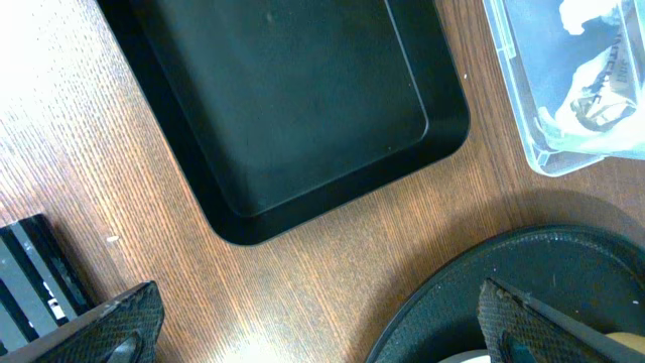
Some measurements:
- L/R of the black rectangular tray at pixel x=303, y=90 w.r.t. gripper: Left.
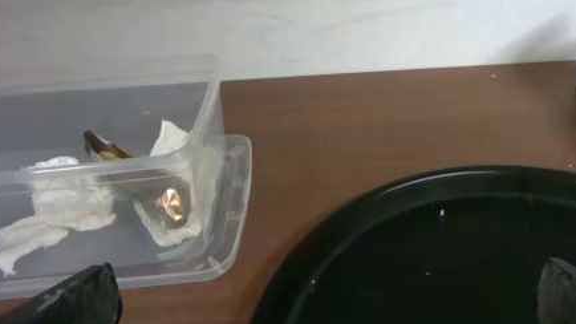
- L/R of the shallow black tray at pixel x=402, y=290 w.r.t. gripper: Right.
